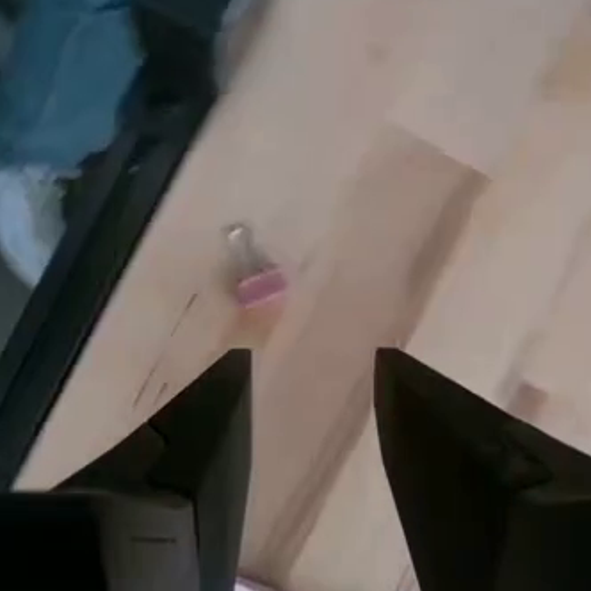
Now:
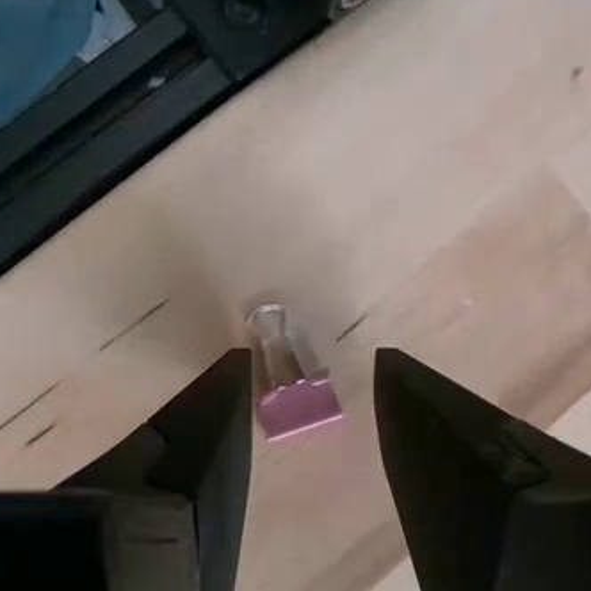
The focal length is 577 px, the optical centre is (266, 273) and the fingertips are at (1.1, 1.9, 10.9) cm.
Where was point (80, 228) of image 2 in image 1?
[135, 268]
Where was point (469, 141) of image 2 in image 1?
[333, 122]
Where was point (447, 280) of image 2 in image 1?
[350, 211]
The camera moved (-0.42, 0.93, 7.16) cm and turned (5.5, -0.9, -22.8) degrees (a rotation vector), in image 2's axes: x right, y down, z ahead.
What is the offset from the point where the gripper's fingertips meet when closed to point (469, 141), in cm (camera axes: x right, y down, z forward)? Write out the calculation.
Match in image 1: (333, 122)
Lens distortion: small
Without the rotation = (333, 122) rotated by (-5.5, 0.9, 22.8) degrees = (382, 217)
Parallax in x = 382 - 469 = -87 px
Pixels from centre = 382 - 266 = 116 px
Depth = (focal length * move right - pixels from centre * move ahead) / parallax = (577 * (-0.42) - 116 * 7.16) / (-87) = (-242.34 - 830.56) / (-87) = -1072.9 / (-87) = 12.3 cm
Right of the camera = (x - centre x) * depth / focal length = (469 - 266) * 12.3 / 577 = 4.3 cm
Down from the camera = (y - centre y) * depth / focal length = (141 - 273) * 12.3 / 577 = -2.8 cm
From the fingertips = (right, down, depth) - fingertips = (4.3, -2.8, 12.3) - (1.1, 1.9, 10.9) = (3.2, -4.7, 1.4) cm
Is that point where the fingertips would close? no
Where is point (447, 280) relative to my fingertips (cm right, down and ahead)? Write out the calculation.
Match in image 1: (350, 211)
Lens distortion: small
Without the rotation = (350, 211) rotated by (-5.5, 0.9, 22.8) degrees = (365, 304)
Parallax in x = 365 - 447 = -82 px
Pixels from centre = 365 - 266 = 99 px
Depth = (focal length * move right - pixels from centre * move ahead) / parallax = (577 * (-0.42) - 99 * 7.16) / (-82) = (-242.34 - 708.84) / (-82) = -951.18 / (-82) = 11.6 cm
Right of the camera = (x - centre x) * depth / focal length = (447 - 266) * 11.6 / 577 = 3.6 cm
Down from the camera = (y - centre y) * depth / focal length = (280 - 273) * 11.6 / 577 = 0.1 cm
From the fingertips = (right, down, depth) - fingertips = (3.6, 0.1, 11.6) - (1.1, 1.9, 10.9) = (2.5, -1.8, 0.7) cm
Is that point where the fingertips would close? maybe
